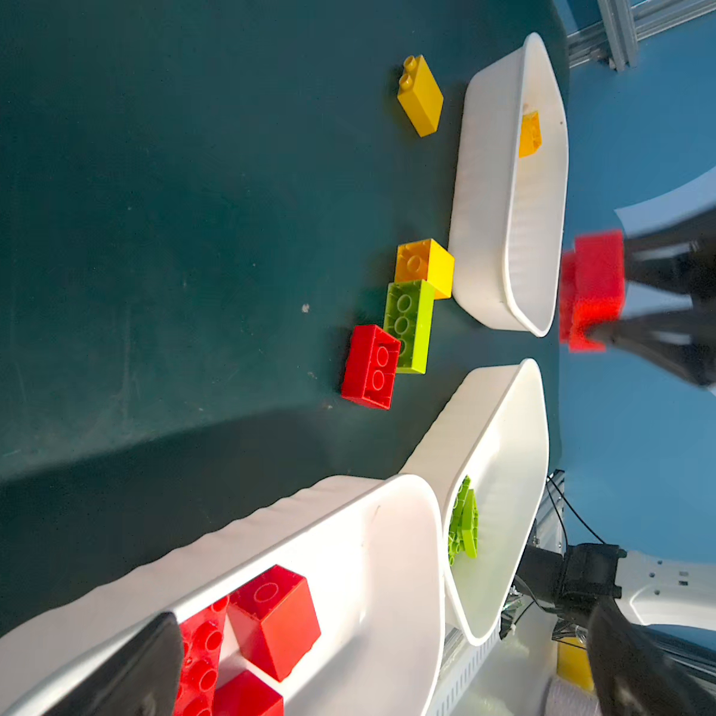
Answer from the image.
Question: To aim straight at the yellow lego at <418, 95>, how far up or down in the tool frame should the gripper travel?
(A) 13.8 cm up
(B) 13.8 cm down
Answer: (A)

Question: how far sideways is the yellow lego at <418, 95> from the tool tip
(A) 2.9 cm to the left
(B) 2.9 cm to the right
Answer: (B)

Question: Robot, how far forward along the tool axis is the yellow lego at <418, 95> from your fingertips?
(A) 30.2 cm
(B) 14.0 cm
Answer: (A)

